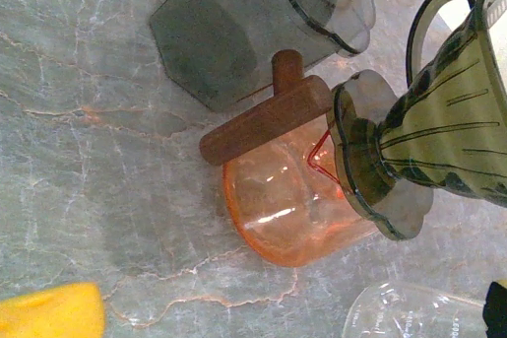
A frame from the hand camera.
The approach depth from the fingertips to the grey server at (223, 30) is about 14.1 cm.
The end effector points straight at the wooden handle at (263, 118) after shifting 1.5 cm to the left and 0.5 cm up.
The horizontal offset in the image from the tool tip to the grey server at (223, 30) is 3.6 cm to the left.
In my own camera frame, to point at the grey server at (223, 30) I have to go up.
